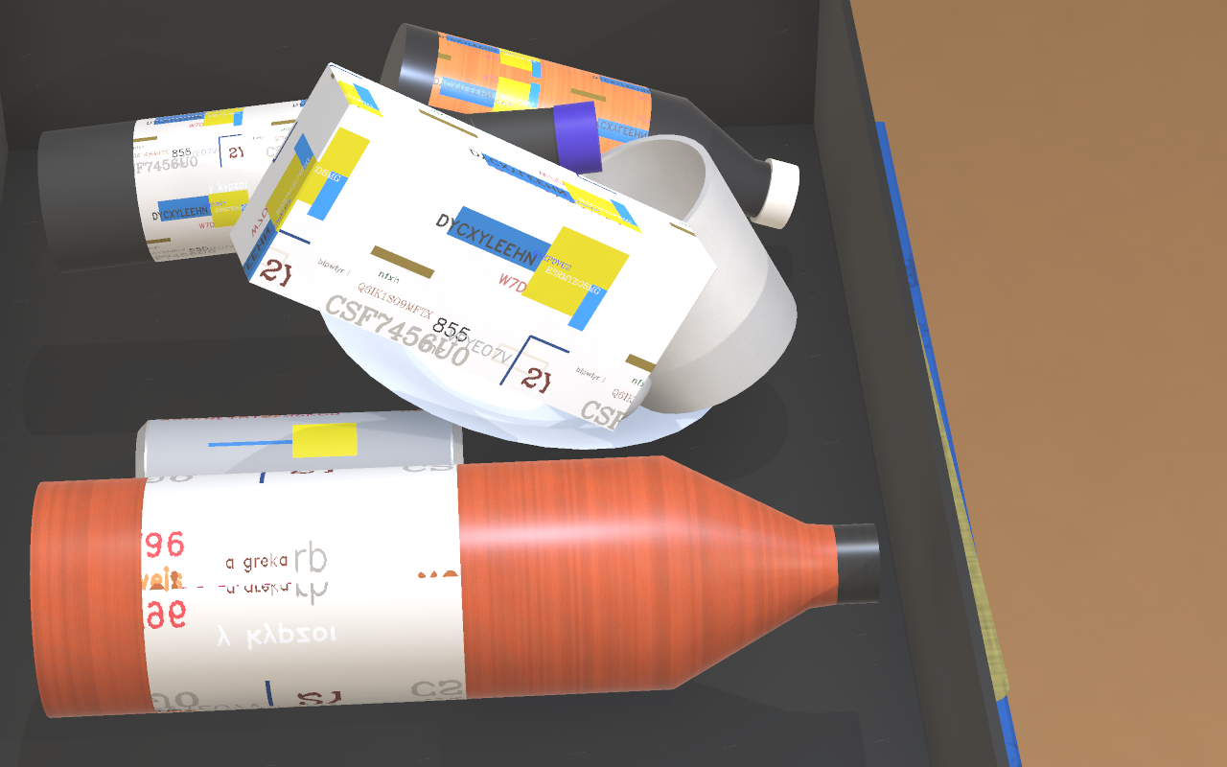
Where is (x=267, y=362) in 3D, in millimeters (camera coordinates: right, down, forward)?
(-154, -9, 1482)

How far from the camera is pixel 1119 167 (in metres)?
2.868

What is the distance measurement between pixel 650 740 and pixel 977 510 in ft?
4.105

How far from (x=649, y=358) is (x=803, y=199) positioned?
0.285 m

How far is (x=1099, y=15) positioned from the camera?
3050 millimetres

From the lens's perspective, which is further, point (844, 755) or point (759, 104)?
point (759, 104)

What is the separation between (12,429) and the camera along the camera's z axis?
1446mm

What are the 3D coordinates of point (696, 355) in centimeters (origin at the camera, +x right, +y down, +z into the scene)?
(3.4, -1.2, 137.6)

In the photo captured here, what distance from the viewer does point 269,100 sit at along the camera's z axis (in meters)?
1.597

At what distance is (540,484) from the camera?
48.07 inches

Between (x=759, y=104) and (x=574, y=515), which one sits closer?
(x=574, y=515)

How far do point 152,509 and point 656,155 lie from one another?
303 millimetres

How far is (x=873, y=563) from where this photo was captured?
1.237 meters

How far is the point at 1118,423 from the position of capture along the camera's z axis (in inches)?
102.56

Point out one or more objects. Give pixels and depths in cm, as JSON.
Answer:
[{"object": "box", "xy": [470, 249], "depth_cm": 126.6}]

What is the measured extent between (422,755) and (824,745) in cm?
15.8

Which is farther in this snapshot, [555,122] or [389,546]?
[555,122]

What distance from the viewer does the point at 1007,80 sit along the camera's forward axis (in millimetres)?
2969
